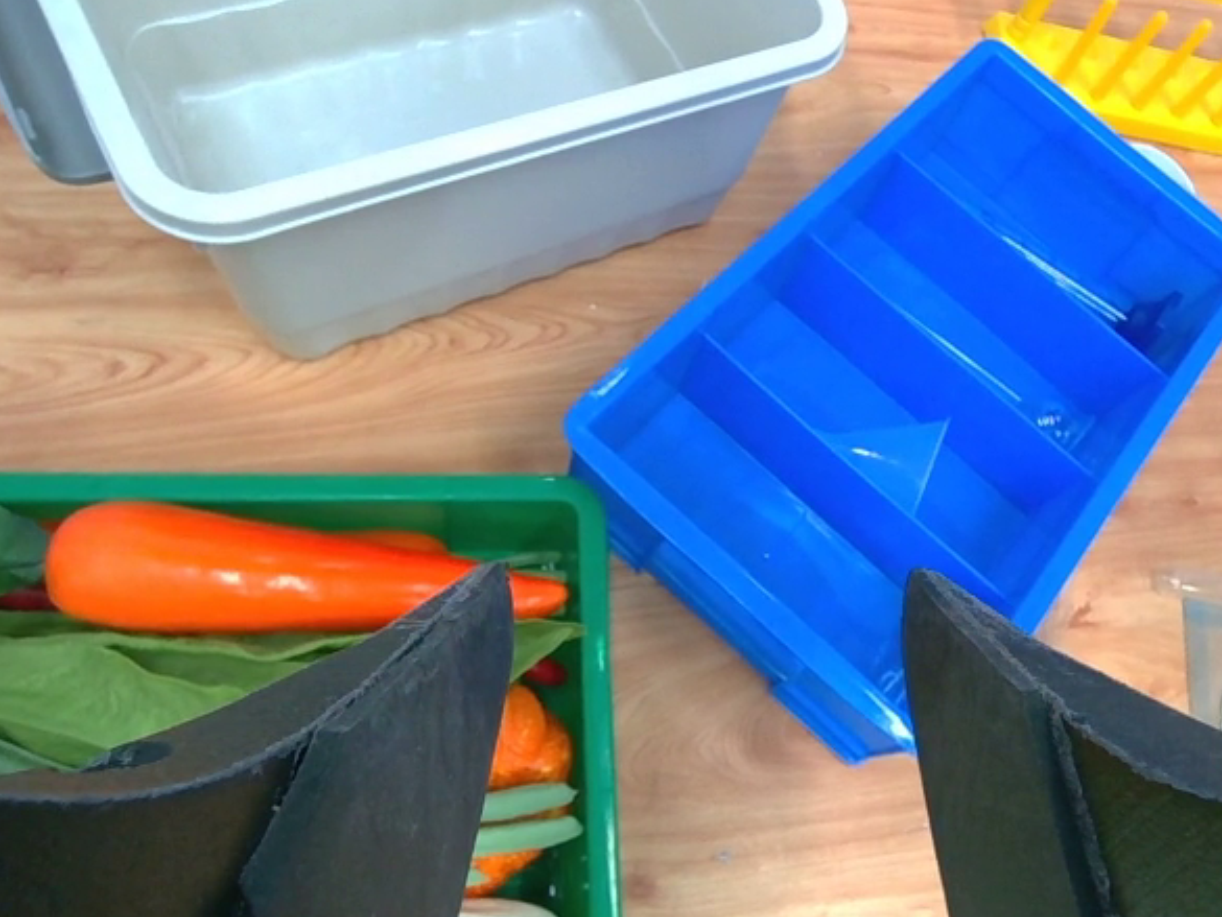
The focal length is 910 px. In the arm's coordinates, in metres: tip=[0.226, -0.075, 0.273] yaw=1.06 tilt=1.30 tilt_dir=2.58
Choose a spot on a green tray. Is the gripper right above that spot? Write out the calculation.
Green tray: at (573, 573)
Going straight down, the gripper lands at: (591, 738)
Offset right in the image ≈ -0.010 m
Offset up in the image ≈ 0.067 m
Image right, in the arm's axes = (cos(yaw), sin(yaw)) = (cos(1.06), sin(1.06)) = (0.489, 0.872)
Image up, in the arm's axes = (-sin(yaw), cos(yaw)) = (-0.872, 0.489)
Move = offset right × image right + offset up × image up = -0.010 × (0.489, 0.872) + 0.067 × (-0.872, 0.489) = (-0.063, 0.024) m
New position = tip + move = (0.226, -0.075) + (-0.063, 0.024) = (0.163, -0.051) m
Distance to move = √((-0.063)² + 0.024²) = 0.067 m
Lined up (within 0.02 m)? 0.067 ≥ 0.02, so no
